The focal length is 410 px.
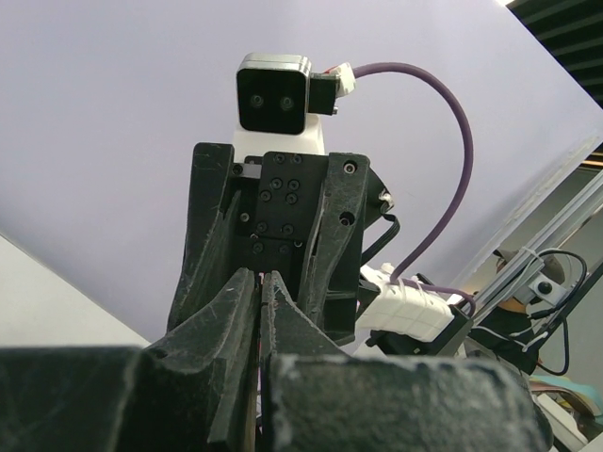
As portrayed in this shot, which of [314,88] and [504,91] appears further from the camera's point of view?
[504,91]

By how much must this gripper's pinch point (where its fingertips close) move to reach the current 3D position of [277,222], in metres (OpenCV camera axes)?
(0.002, -0.021, 0.080)

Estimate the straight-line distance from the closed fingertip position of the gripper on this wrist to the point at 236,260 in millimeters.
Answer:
80

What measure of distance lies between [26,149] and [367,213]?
729 mm

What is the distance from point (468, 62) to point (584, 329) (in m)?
2.613

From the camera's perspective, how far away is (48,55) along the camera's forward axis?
0.707m

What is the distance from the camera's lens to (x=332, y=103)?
24.7cm

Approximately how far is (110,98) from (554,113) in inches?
33.97

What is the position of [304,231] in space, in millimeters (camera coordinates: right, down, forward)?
(1, 3, 228)

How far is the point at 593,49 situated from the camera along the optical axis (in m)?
2.817

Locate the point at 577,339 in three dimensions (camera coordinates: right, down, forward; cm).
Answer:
(176.0, 72.8, 270.0)

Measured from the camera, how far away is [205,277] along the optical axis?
174 millimetres

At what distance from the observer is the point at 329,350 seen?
78 millimetres

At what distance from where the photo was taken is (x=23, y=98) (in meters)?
0.719

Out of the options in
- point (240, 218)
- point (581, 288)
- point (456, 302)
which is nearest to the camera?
point (240, 218)

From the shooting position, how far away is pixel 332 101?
0.247 metres

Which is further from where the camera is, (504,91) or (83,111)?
(504,91)

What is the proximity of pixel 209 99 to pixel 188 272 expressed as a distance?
64.3 centimetres

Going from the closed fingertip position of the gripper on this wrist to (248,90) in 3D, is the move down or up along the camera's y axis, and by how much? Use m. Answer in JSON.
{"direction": "up", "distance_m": 0.099}

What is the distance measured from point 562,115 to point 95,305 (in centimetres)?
98.7

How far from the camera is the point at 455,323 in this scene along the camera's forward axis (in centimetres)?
50.6

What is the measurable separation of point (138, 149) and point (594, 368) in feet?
9.477

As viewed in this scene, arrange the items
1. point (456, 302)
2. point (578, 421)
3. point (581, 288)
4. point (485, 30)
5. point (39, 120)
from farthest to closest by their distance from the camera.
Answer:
point (578, 421)
point (485, 30)
point (39, 120)
point (581, 288)
point (456, 302)

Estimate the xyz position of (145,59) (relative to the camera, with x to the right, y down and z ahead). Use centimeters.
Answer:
(-28.4, -30.2, 72.3)

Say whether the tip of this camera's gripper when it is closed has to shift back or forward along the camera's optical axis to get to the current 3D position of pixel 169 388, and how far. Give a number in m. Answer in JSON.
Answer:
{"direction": "back", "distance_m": 0.106}

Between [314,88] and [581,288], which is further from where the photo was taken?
[581,288]

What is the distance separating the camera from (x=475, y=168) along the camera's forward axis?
849 mm
